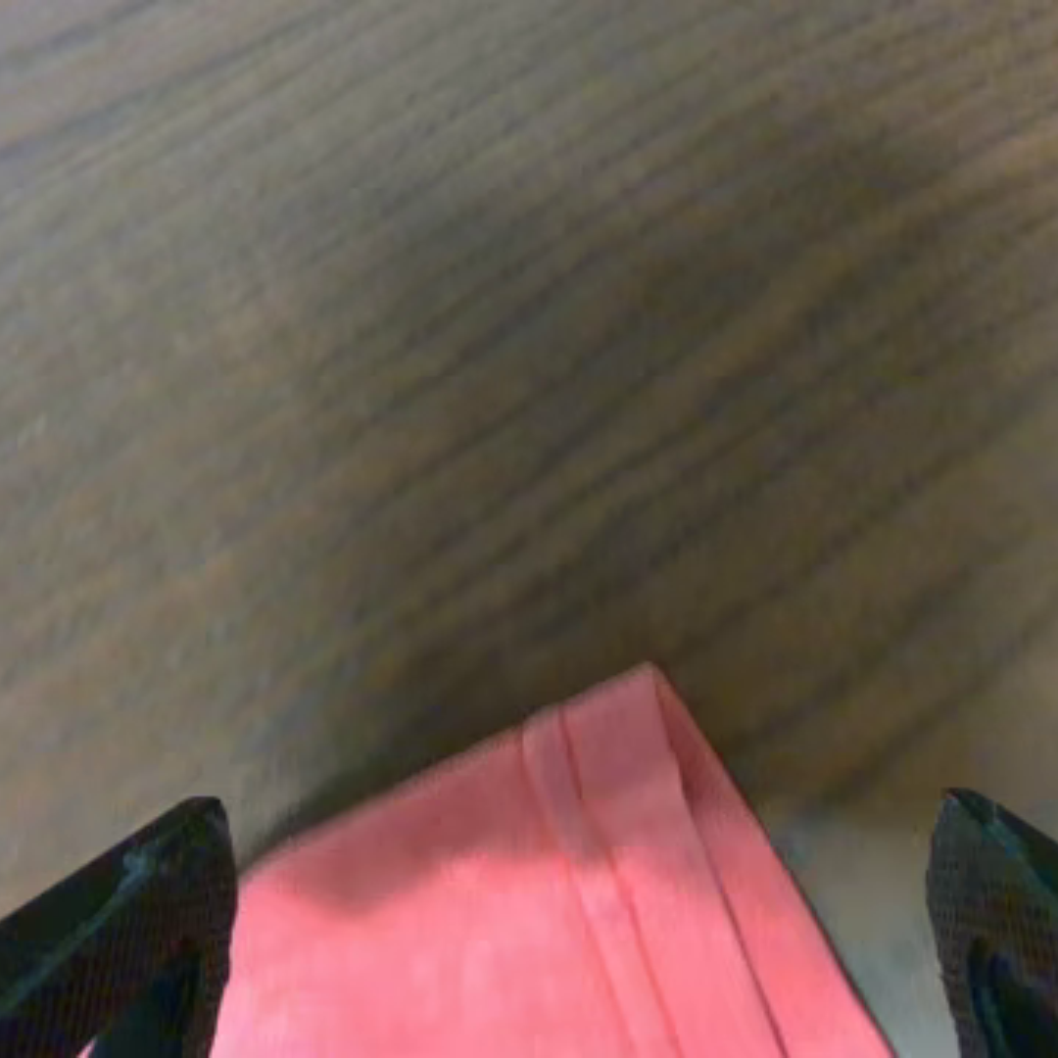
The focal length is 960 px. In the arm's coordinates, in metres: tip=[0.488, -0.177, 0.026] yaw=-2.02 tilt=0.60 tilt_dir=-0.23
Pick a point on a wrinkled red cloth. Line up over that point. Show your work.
Wrinkled red cloth: at (545, 909)
Spot straight below the gripper: (608, 823)
Gap right in the picture ≈ -0.009 m
Gap up in the picture ≈ -0.012 m
Picture right, in the arm's axes = (cos(yaw), sin(yaw)) = (cos(-2.02), sin(-2.02)) = (-0.434, -0.901)
Picture up, in the arm's axes = (-sin(yaw), cos(yaw)) = (0.901, -0.434)
Move = gap right × picture right + gap up × picture up = -0.009 × (-0.434, -0.901) + (-0.012) × (0.901, -0.434) = (-0.007, 0.013) m
Target = tip + move = (0.488, -0.177) + (-0.007, 0.013) = (0.481, -0.164) m
Length of the move = √((-0.007)² + 0.013²) = 0.015 m
Lined up to begin with (within 0.02 m)? 0.015 < 0.02, so yes
